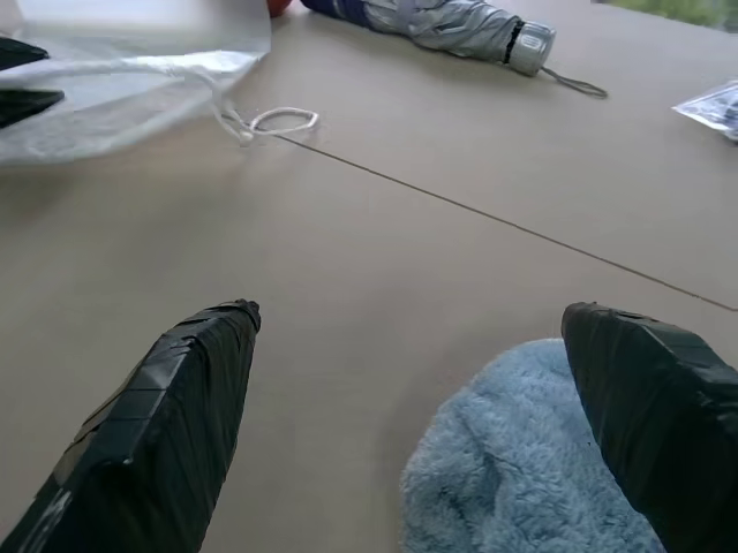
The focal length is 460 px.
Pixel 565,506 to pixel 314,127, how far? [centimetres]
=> 28.3 cm
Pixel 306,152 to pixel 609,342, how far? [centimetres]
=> 26.6 cm
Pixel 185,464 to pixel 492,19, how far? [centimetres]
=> 42.9 cm
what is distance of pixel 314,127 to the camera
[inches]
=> 13.0 in
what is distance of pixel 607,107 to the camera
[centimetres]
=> 37.7 cm
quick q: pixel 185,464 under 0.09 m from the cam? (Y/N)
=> Y
